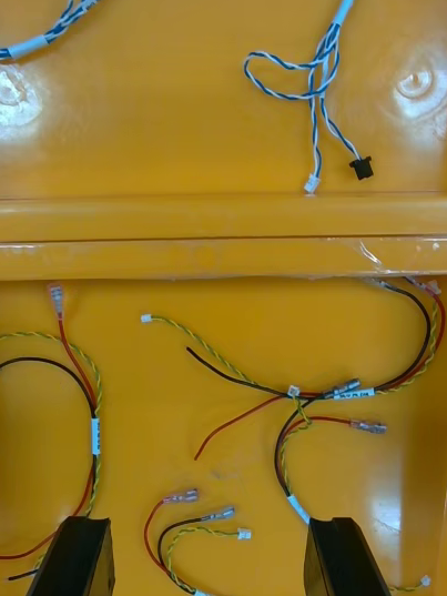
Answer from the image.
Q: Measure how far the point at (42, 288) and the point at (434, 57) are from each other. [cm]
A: 23.6 cm
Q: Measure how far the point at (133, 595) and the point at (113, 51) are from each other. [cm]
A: 32.7 cm
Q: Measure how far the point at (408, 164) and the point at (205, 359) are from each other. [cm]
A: 15.1 cm
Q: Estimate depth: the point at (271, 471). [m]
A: 0.264 m
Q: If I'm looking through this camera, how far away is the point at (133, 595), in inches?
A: 11.0 in
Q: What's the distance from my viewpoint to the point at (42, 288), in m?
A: 0.241 m
